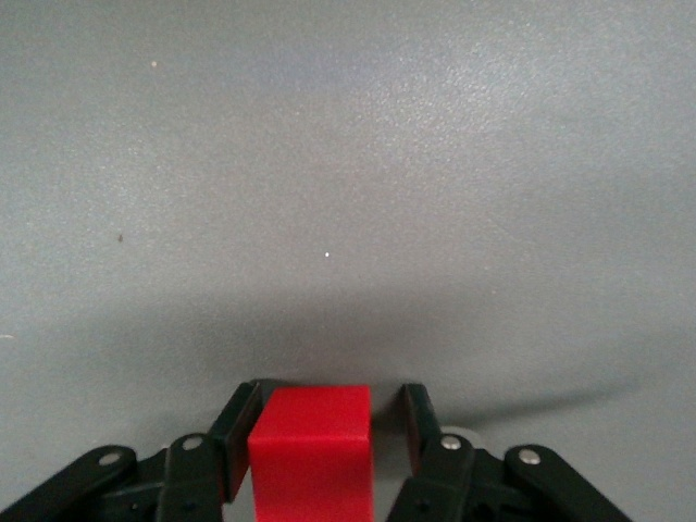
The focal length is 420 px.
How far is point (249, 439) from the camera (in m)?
0.12
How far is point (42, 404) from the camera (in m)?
0.15
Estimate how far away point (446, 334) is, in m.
0.15
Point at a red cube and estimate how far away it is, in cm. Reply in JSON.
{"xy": [310, 448], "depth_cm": 11.7}
